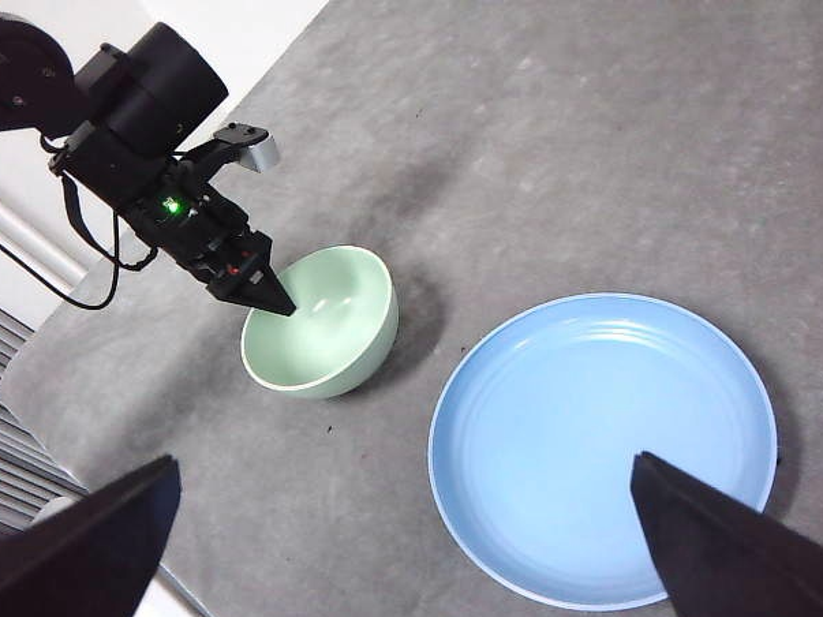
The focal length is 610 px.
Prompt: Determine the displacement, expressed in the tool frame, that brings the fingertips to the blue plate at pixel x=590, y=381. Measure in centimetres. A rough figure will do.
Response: 12 cm right, 11 cm down and 26 cm forward

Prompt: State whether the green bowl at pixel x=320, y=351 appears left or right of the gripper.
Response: Left

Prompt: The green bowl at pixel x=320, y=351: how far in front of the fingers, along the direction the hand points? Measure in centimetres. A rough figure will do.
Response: 37 cm

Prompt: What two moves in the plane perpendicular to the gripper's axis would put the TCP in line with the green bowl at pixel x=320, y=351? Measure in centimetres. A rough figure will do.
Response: 7 cm left and 13 cm down

